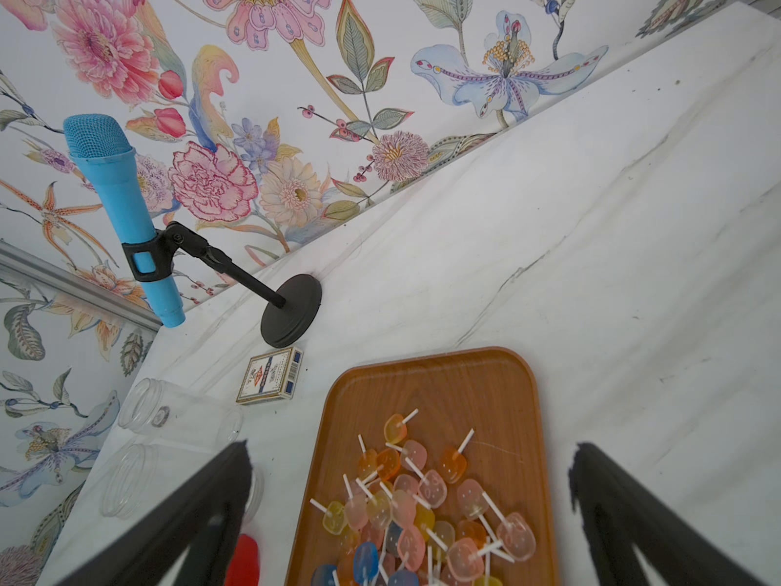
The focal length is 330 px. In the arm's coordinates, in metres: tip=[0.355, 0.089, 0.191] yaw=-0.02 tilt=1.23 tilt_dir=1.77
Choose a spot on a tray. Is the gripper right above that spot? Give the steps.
Tray: at (468, 389)
Going straight down, the gripper lands at: (555, 528)
Error right in the picture ≈ -0.049 m
Error up in the picture ≈ 0.097 m
Picture right, in the arm's axes = (cos(yaw), sin(yaw)) = (cos(-0.02), sin(-0.02)) = (1.000, -0.020)
Picture up, in the arm's axes = (-sin(yaw), cos(yaw)) = (0.020, 1.000)
Move = error right × picture right + error up × picture up = -0.049 × (1.000, -0.020) + 0.097 × (0.020, 1.000) = (-0.047, 0.098) m
New position = tip + move = (0.355, 0.089) + (-0.047, 0.098) = (0.308, 0.187) m
Length of the move = √((-0.047)² + 0.098²) = 0.109 m
Lined up (within 0.02 m)? 0.109 ≥ 0.02, so no
